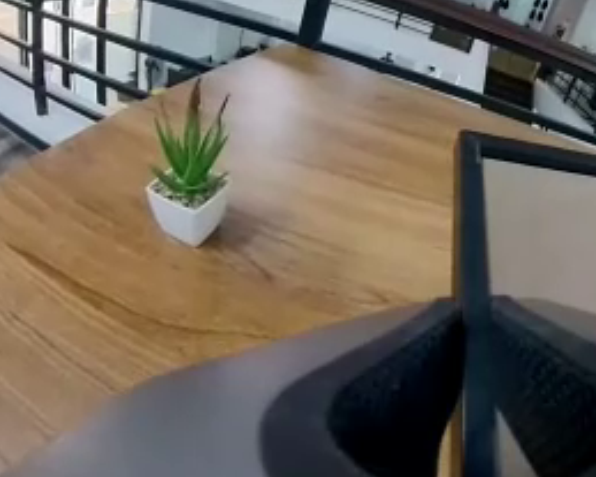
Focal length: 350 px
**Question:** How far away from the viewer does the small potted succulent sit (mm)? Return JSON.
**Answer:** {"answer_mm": 285}

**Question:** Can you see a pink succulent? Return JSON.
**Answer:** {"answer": false}

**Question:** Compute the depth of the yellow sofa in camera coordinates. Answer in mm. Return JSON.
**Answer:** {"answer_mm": null}

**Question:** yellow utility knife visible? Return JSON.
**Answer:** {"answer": false}

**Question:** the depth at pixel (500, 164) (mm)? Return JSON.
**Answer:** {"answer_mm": 131}

